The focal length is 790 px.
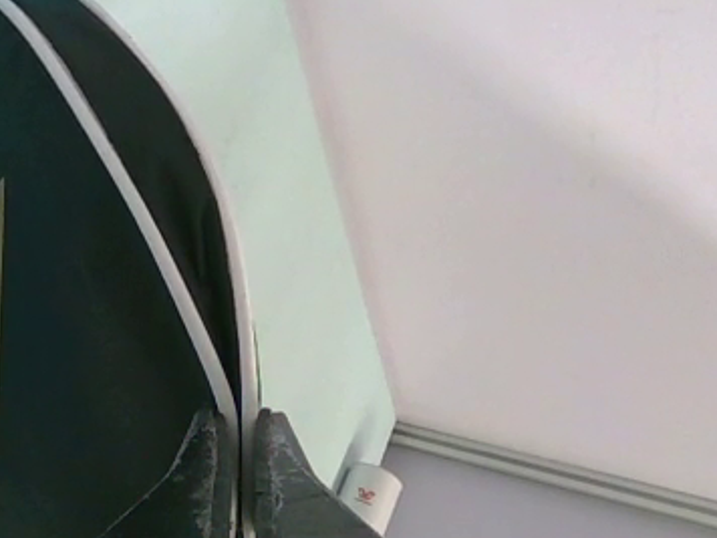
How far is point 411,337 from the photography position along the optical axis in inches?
36.57

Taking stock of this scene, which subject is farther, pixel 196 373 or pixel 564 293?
pixel 564 293

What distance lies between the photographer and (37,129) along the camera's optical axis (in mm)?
175

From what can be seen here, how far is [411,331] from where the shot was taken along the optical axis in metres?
0.917

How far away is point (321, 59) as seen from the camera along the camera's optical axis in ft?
2.107

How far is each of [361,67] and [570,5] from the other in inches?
6.44

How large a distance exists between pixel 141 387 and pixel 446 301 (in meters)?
0.711

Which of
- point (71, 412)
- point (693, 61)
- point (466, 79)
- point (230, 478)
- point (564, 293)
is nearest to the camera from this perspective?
point (230, 478)

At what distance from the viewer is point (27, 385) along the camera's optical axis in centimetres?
19.1

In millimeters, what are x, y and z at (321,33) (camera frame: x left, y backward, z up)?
(30, -623, 180)

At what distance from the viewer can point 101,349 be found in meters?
0.163

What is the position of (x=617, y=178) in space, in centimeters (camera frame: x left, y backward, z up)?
(-19.9, -65.1, 6.9)

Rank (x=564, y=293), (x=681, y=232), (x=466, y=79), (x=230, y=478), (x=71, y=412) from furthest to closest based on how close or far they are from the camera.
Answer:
(x=564, y=293), (x=681, y=232), (x=466, y=79), (x=71, y=412), (x=230, y=478)

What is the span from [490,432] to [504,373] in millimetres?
158

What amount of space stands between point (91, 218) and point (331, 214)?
589 mm

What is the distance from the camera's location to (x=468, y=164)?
685 millimetres

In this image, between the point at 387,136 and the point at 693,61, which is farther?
the point at 387,136

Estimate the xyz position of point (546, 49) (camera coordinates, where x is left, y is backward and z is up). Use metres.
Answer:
(-0.128, -0.579, 0.151)

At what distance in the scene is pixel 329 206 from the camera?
740mm

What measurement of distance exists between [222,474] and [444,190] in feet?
2.055

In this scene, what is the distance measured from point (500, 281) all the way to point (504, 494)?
41.7cm

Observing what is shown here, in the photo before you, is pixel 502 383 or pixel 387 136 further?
pixel 502 383

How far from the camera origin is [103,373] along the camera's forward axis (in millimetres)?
163
